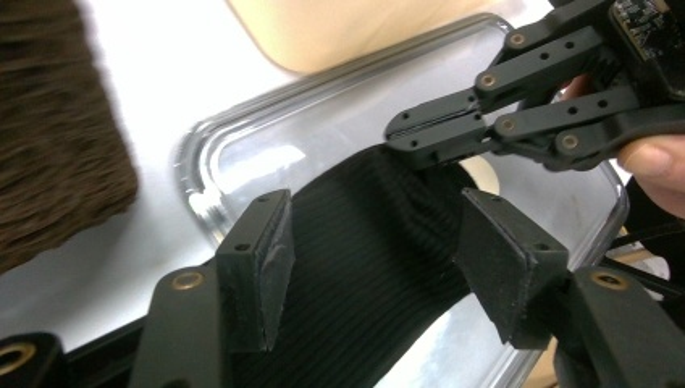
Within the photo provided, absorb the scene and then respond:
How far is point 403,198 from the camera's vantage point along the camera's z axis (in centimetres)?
15.5

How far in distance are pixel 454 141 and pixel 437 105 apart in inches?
0.66

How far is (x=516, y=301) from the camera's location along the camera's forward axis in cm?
7.2

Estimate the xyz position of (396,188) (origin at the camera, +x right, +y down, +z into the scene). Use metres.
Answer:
(0.024, -0.002, 0.155)

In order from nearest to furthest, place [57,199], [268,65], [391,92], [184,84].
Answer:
[57,199]
[184,84]
[268,65]
[391,92]

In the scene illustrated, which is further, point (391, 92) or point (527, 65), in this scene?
point (391, 92)

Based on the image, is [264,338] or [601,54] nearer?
[264,338]

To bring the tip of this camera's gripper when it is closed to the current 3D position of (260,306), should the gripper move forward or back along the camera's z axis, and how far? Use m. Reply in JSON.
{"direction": "back", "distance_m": 0.041}

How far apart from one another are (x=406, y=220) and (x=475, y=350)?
9.3 centimetres

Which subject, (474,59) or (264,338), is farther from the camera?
(474,59)

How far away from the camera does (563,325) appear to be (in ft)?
0.22

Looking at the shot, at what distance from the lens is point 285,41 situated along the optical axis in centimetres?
17.3

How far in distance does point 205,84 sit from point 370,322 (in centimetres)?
13.4

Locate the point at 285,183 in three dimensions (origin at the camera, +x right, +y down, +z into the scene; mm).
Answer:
(-29, -5, 173)

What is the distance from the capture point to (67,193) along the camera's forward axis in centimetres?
10.1

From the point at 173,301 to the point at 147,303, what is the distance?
91 millimetres

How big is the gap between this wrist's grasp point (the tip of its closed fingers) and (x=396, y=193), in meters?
0.04

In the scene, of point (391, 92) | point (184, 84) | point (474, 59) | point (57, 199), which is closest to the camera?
point (57, 199)

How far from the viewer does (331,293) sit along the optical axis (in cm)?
12.5

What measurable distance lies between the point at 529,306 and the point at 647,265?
163.7 cm

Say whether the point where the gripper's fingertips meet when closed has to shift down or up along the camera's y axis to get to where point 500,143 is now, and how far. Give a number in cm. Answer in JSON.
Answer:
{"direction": "up", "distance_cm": 2.8}

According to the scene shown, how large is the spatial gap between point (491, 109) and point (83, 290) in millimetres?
179

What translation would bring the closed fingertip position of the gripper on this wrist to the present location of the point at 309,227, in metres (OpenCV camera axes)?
(-0.023, 0.006, 0.027)

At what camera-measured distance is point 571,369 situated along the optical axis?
63mm

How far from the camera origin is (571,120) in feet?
0.42

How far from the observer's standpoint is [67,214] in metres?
0.11

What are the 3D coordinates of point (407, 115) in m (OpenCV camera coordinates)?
(0.028, -0.033, 0.150)
